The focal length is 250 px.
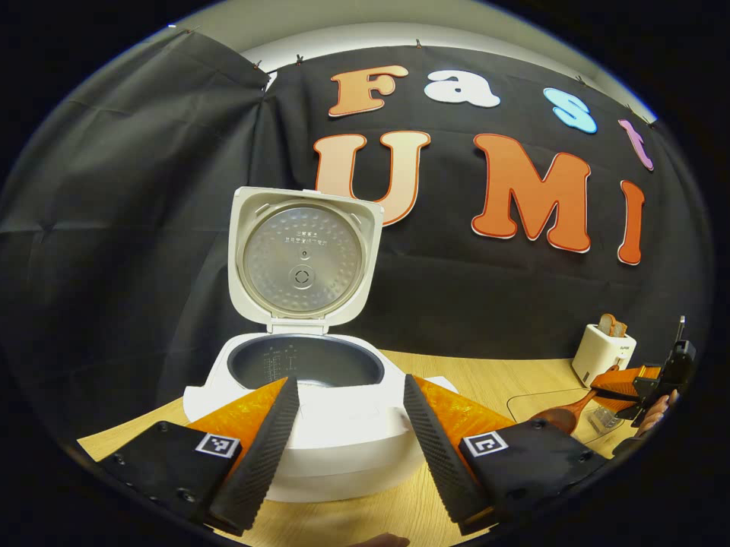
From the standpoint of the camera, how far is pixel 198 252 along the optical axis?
1.898 ft

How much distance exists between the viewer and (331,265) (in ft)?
1.29

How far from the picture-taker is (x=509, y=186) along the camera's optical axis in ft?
1.59

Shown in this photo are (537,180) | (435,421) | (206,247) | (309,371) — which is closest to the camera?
(435,421)

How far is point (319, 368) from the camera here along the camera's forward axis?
39.0 cm

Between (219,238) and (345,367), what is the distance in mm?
573

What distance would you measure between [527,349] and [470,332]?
21.4 centimetres

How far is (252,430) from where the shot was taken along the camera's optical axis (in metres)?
0.08

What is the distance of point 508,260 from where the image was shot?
0.53 m

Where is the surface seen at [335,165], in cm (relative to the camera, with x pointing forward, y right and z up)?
(61.7, -7.7, 34.4)

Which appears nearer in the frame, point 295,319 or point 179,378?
point 295,319

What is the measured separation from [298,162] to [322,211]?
0.48 meters

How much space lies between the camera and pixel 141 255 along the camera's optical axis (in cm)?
41.6

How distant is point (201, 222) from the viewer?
0.58 m

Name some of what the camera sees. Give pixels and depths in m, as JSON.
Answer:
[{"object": "open rice cooker", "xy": [308, 379], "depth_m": 0.394}]

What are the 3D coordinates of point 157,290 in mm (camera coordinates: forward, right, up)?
(466, -539, -49)

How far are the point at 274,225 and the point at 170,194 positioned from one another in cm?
44.8

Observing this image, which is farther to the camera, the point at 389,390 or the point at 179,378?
the point at 179,378
